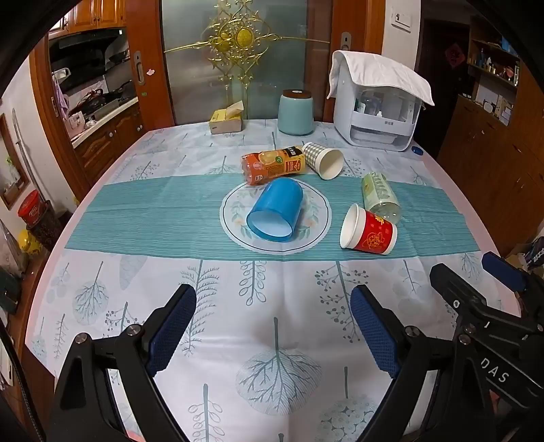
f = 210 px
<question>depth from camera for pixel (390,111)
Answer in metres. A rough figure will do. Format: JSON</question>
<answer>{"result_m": 0.48}</answer>
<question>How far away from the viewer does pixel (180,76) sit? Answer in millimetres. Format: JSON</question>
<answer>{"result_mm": 573}</answer>
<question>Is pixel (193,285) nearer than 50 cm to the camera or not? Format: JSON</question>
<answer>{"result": true}</answer>
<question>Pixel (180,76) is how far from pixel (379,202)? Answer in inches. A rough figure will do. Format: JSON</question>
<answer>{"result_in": 31}</answer>
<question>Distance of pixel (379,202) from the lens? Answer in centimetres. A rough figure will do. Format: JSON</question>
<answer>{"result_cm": 31}</answer>
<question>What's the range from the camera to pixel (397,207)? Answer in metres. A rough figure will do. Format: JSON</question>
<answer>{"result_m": 0.31}</answer>
